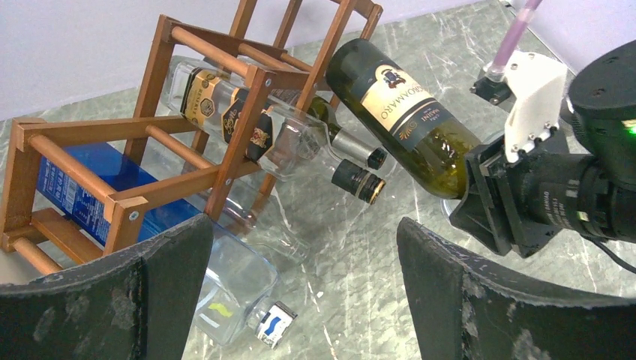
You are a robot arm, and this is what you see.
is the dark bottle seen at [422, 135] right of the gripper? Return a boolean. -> true
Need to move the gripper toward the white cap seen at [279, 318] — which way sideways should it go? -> left
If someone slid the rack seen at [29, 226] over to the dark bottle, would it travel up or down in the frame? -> up
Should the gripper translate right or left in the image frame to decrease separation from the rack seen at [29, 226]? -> left
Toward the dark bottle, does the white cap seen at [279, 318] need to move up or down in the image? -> up
